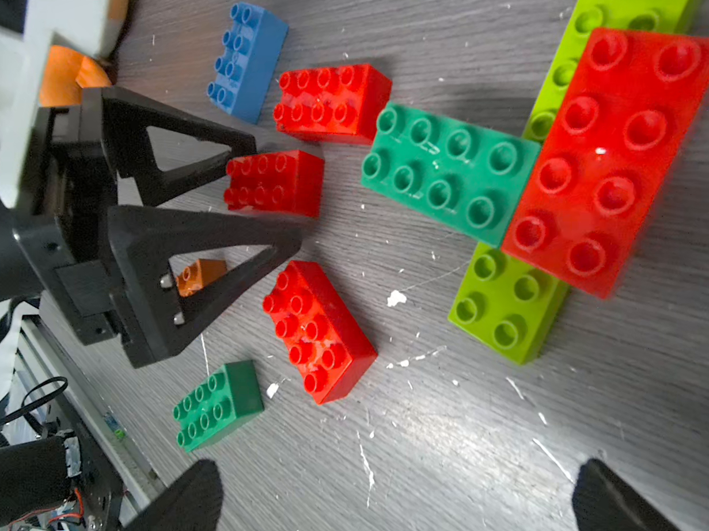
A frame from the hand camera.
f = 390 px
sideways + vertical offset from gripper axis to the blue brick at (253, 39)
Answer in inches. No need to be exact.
left by 4 inches, up by 4 inches
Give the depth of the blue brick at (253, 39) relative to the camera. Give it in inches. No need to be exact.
about 10 inches
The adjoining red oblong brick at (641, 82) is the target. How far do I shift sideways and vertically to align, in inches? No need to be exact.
right by 2 inches, up by 3 inches
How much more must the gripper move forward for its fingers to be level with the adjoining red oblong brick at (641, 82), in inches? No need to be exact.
about 2 inches
